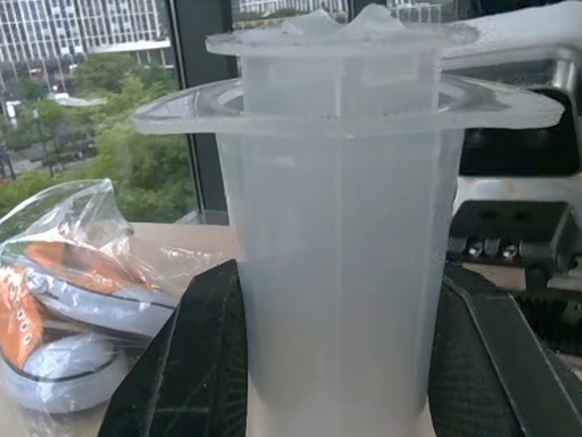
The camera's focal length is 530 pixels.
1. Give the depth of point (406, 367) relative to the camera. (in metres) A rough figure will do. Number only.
0.08
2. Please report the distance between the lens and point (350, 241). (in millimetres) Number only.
73
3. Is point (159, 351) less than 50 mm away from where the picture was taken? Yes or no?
no
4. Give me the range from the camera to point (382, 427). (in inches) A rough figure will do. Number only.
3
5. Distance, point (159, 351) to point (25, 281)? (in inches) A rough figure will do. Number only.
13
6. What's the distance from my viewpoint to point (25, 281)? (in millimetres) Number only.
358
